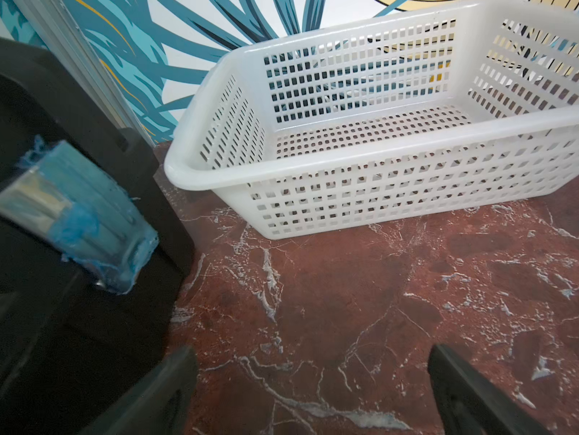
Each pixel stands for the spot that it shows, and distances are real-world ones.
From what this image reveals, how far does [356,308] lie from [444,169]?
0.376 feet

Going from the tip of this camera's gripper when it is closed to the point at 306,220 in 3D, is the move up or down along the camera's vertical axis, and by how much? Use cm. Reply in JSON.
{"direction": "up", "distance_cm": 4.7}

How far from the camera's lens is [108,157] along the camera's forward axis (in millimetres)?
154

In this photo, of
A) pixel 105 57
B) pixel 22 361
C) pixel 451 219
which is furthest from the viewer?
pixel 105 57

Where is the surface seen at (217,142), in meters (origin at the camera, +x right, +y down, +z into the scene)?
(-0.062, -0.062, 0.220)

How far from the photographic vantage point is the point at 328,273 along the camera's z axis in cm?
20.8

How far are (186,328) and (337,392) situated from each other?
0.126 metres

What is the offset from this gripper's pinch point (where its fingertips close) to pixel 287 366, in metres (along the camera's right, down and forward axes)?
(-0.010, 0.046, 0.075)

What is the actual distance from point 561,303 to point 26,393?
29.2 centimetres

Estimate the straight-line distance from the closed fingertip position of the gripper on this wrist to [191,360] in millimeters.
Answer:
46

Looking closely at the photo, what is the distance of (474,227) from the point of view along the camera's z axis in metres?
0.201

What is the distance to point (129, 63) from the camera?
1.276 ft

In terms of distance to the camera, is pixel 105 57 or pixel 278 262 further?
pixel 105 57

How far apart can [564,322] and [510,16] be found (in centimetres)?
30.2

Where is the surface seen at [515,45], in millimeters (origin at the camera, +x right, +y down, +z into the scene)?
(250, -177, 244)

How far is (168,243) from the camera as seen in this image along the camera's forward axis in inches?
8.07

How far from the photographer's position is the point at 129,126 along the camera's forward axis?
1.447 ft

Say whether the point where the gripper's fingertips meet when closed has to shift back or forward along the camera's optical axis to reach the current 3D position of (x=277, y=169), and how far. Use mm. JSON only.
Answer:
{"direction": "forward", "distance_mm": 49}

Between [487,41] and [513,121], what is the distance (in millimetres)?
252

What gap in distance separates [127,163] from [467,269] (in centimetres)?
25.4

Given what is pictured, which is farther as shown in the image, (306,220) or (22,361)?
(306,220)

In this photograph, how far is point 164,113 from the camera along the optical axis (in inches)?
17.32

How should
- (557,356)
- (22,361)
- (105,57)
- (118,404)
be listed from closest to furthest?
(118,404) → (22,361) → (557,356) → (105,57)

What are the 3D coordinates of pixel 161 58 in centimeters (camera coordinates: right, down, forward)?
(-18.8, -22.2, 38.2)

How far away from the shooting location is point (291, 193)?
0.568ft

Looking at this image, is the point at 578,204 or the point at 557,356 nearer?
the point at 557,356

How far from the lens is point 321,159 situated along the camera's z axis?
0.142m
